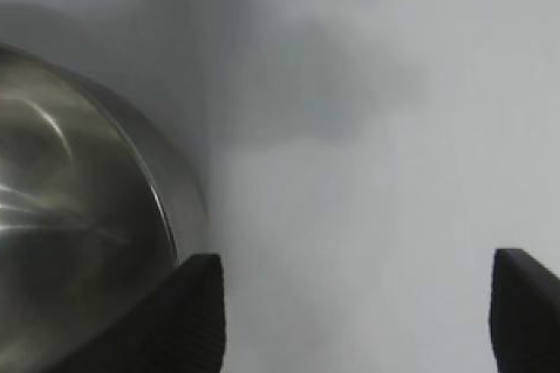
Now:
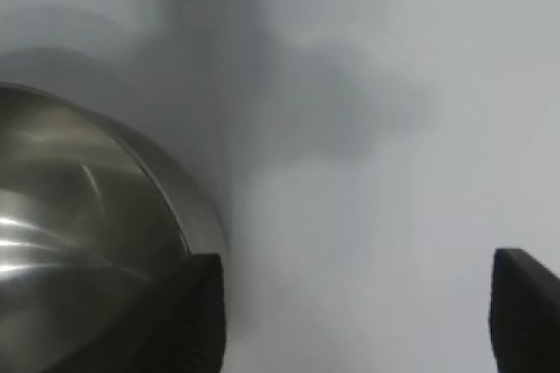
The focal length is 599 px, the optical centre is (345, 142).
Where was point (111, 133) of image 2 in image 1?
[86, 94]
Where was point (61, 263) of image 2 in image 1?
[34, 225]
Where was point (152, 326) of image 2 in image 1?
on the gripper
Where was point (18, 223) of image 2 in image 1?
out of view
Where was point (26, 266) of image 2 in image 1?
out of view
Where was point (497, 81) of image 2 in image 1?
[479, 49]
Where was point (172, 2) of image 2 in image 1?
out of view
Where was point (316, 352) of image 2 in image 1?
[293, 315]
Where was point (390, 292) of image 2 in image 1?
[367, 257]
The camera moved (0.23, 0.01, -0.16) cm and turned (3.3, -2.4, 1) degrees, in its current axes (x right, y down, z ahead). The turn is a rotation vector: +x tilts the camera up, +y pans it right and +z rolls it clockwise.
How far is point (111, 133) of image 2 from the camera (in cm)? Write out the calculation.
In image 1: (86, 94)
Lens distortion: small
Corrected for the turn = (86, 94) rotated by (-3.3, 2.4, -1) degrees = (115, 133)
Parallax in x = 115 - 111 = 4 px, too small to triangulate
Depth by eye ≈ 24.7 cm
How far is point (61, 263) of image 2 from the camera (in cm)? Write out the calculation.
In image 1: (34, 225)
Lens distortion: small
Corrected for the turn = (34, 225) rotated by (-3.3, 2.4, -1) degrees = (64, 264)
Parallax in x = 64 - 61 = 3 px, too small to triangulate
Depth by eye ≈ 32.8 cm
